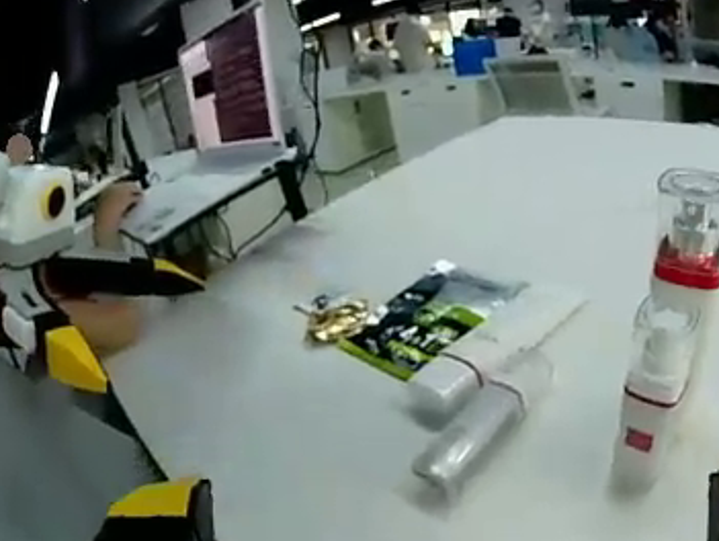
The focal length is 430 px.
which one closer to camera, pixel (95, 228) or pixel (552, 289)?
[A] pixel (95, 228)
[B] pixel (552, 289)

B

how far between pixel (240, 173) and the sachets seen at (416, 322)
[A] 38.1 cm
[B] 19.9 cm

A

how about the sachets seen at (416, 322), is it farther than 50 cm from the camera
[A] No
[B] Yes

A

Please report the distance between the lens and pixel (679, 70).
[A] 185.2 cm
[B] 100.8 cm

A

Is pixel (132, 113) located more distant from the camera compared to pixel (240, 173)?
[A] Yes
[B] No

A

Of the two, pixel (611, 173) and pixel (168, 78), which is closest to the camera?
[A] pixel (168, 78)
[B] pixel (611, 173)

B

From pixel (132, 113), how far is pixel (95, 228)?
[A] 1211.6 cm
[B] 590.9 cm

B

